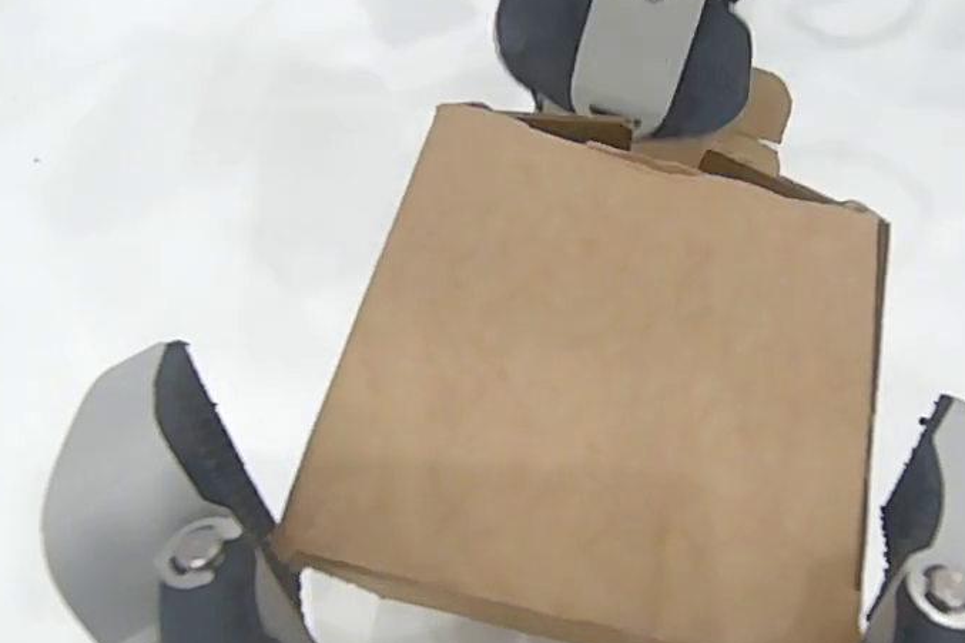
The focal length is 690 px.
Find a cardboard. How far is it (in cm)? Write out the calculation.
Position in the image: (597, 415)
Edges: (355, 323), (868, 452)
Size in pixels = sqrt((868 - 355)**2 + (452 - 323)**2) = 529 px
Real size ~ 7.8 cm
Depth = focal length * real size / size in pixels = 690 * 7.8 / 529 = 10.2 cm
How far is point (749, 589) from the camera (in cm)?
9.0
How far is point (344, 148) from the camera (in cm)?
21.1
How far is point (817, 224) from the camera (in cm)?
11.6
